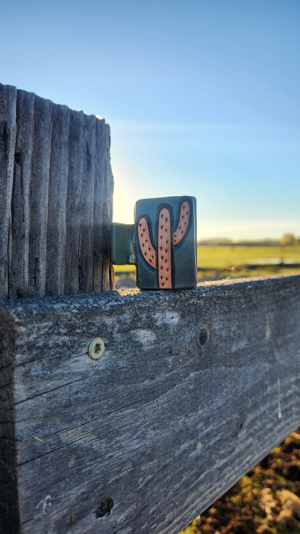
Input: How far from the camera would you say the dark green cactus hair clip at column 159, row 243 is, in cm? Number only.
Output: 27.1
